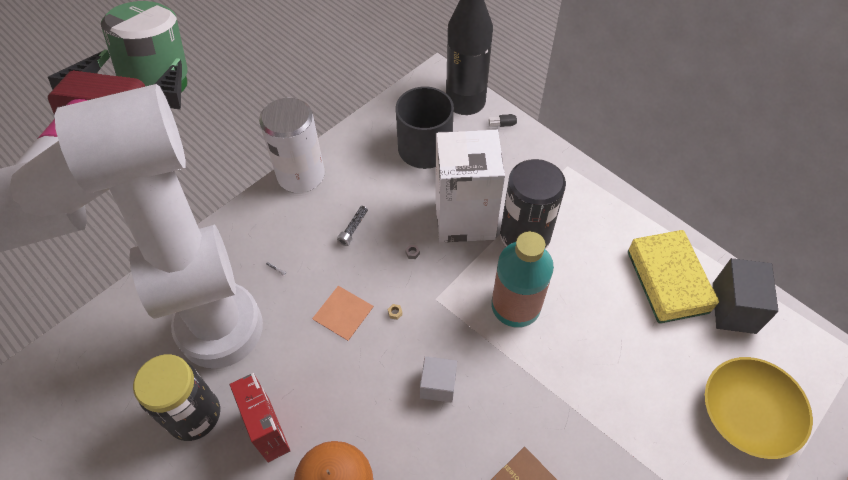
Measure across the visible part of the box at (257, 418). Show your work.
Actual size ≈ 3.1 cm
Edge pixels: (245, 424), (274, 411)
Size in pixels = √((274 − 245)² + (424 − 411)²) = 32 px
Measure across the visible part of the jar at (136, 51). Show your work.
Actual size ≈ 8.3 cm
Edge pixels: (111, 57), (181, 41)
Size in pixels = √((181 − 111)² + (57 − 41)²) = 72 px
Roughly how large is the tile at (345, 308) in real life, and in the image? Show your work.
Actual size ≈ 5.1 cm
Edge pixels: (330, 329), (355, 296)
Size in pixels = √((355 − 330)² + (329 − 296)²) = 41 px
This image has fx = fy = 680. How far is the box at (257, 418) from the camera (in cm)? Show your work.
Depth = focal length × actual size ÷ size in pixels = 680 × 3.1 ÷ 32 = 65.9 cm
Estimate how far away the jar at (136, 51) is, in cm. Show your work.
Depth = focal length × actual size ÷ size in pixels = 680 × 8.3 ÷ 72 = 78.4 cm
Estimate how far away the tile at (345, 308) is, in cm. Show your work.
Depth = focal length × actual size ÷ size in pixels = 680 × 5.1 ÷ 41 = 84.6 cm
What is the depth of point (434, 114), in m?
0.956
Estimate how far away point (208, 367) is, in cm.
78.6
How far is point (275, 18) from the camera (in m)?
2.103
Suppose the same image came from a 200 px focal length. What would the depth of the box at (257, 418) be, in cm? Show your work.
Depth = focal length × actual size ÷ size in pixels = 200 × 3.1 ÷ 32 = 19.4 cm
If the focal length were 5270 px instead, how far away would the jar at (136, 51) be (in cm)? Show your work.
Depth = focal length × actual size ÷ size in pixels = 5270 × 8.3 ÷ 72 = 607.5 cm
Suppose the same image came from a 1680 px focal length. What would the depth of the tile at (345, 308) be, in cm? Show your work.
Depth = focal length × actual size ÷ size in pixels = 1680 × 5.1 ÷ 41 = 209.0 cm
